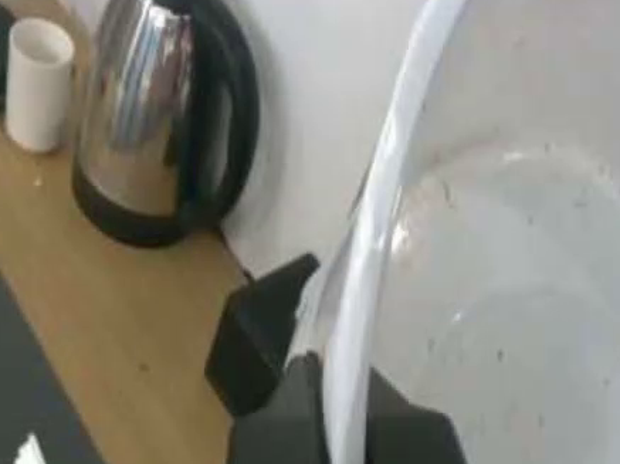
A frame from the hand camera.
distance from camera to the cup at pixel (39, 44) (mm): 779
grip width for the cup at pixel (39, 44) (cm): 7
